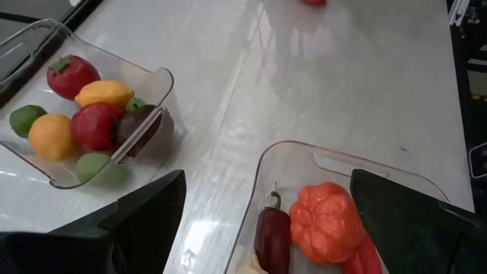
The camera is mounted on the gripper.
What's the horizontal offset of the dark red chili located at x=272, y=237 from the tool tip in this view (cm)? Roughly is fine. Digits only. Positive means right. 2
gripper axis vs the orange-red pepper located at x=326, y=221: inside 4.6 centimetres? No.
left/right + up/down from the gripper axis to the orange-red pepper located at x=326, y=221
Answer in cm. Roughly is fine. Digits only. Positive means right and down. 6, 10
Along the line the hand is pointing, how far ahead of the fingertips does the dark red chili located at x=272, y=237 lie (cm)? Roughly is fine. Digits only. 12
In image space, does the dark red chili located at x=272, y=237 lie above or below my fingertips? Below.
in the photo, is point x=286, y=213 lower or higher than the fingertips Lower.
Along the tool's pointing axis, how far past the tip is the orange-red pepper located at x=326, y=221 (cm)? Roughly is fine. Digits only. 9
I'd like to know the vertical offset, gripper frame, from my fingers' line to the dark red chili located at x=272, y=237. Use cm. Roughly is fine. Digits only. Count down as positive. 14
